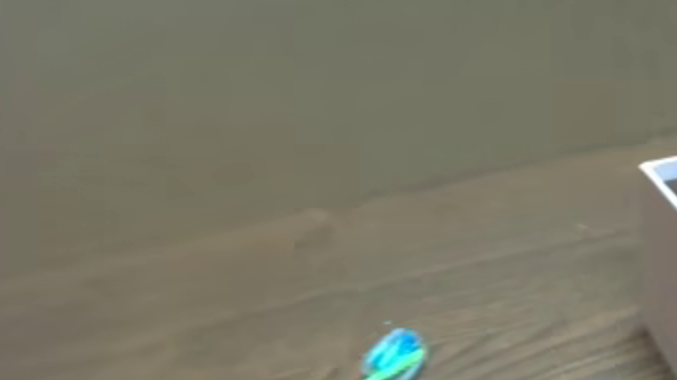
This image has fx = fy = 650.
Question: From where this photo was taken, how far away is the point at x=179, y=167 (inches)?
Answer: Maybe 24.4 inches.

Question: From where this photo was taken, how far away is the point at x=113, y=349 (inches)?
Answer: Maybe 19.3 inches.

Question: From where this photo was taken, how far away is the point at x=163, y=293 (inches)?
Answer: Maybe 21.9 inches.

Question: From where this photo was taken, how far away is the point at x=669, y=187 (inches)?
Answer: Maybe 12.3 inches.

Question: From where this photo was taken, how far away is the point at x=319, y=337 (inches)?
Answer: Maybe 17.2 inches.

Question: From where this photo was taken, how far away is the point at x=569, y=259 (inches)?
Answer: Maybe 17.6 inches.

